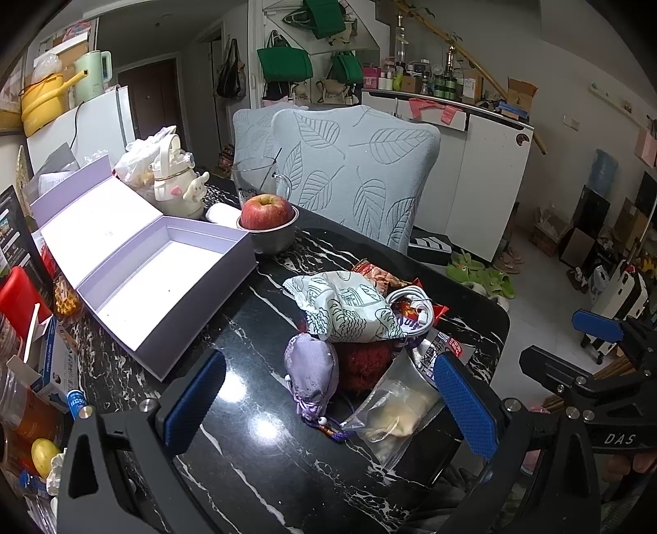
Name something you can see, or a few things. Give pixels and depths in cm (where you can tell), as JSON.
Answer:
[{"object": "steel bowl", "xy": [270, 233], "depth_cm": 34.2}, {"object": "leaf-patterned chair", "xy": [352, 173], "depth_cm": 53.2}, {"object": "clear zip bag", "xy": [396, 415]}, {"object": "lilac drawstring pouch", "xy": [311, 371], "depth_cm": 18.6}, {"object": "cream bottle", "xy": [177, 180], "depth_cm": 39.3}, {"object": "glass mug", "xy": [257, 176]}]

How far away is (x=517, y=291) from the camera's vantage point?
1.312 meters

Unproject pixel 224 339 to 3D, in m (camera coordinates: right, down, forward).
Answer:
(-0.118, 0.071, 0.269)

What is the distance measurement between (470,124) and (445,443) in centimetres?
153.1

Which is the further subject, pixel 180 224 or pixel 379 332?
pixel 180 224

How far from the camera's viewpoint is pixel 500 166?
1.091 metres

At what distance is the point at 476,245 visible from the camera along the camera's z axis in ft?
4.775

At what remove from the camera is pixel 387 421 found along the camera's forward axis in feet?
0.586

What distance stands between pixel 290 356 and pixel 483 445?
16.5 centimetres

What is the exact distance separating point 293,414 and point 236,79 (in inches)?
95.49

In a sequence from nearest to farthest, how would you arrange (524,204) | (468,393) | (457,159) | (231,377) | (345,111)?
(468,393) → (231,377) → (345,111) → (457,159) → (524,204)

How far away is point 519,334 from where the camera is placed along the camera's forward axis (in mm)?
1064

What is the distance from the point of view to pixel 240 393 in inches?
8.70

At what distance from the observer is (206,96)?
2.304 metres

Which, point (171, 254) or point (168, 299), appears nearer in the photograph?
point (168, 299)

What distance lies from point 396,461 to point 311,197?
1.855 ft

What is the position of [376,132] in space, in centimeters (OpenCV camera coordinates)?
(11.0, -32.4, 48.9)

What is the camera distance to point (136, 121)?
2.229 m
